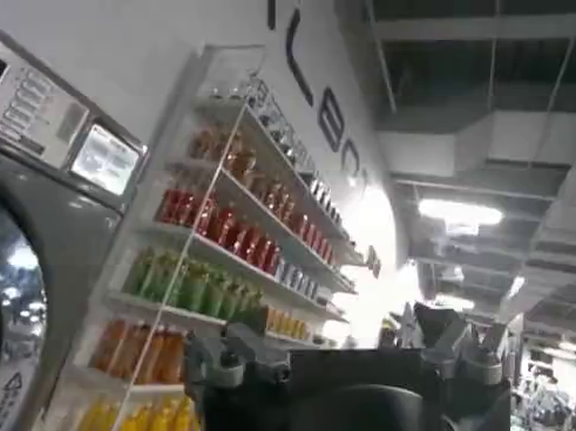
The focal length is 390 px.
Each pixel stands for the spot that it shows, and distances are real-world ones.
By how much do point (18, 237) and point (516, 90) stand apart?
5.170 meters

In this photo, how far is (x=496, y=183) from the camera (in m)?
5.480

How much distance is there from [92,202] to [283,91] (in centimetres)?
239.1

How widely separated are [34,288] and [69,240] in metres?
0.086

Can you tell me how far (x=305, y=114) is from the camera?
326.0cm

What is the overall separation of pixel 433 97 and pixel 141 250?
4327 mm

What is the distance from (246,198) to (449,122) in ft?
11.600

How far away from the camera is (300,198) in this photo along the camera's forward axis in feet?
9.550

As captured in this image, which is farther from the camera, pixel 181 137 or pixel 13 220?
pixel 181 137

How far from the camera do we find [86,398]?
64.69 inches

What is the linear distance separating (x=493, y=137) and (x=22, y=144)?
5.406 m

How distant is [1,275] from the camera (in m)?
0.556

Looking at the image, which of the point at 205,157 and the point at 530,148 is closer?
the point at 205,157

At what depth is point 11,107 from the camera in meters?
0.530

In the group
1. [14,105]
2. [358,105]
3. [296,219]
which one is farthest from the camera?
[358,105]

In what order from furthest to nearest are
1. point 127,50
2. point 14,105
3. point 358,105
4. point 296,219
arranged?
point 358,105
point 296,219
point 127,50
point 14,105

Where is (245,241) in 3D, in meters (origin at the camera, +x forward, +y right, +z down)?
(2.210, -0.230, 0.148)

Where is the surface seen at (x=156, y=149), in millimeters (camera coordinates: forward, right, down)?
(1946, -626, -318)

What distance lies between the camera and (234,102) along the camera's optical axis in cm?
184.4

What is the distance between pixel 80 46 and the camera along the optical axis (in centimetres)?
155.2

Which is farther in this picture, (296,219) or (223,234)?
(296,219)

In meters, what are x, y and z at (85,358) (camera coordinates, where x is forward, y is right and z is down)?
(1.658, -0.826, 0.588)

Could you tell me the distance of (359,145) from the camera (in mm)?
4590
